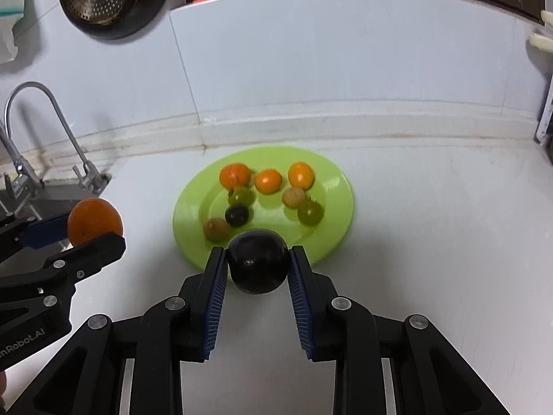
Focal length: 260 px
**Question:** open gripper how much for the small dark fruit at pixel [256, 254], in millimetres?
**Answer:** About 27 mm, judging by the image.

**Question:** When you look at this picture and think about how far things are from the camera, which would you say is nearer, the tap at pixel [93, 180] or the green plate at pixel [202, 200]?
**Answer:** The green plate is closer to the camera.

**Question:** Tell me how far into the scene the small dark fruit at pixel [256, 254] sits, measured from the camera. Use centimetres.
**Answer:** 10.6 cm.

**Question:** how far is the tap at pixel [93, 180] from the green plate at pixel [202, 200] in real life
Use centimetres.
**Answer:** The distance is about 25.7 cm.

